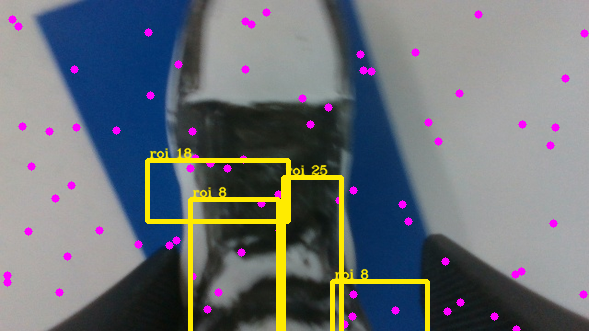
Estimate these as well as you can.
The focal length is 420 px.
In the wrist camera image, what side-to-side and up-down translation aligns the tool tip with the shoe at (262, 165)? 11mm to the left and 38mm up to line up with the shoe at (262, 165).
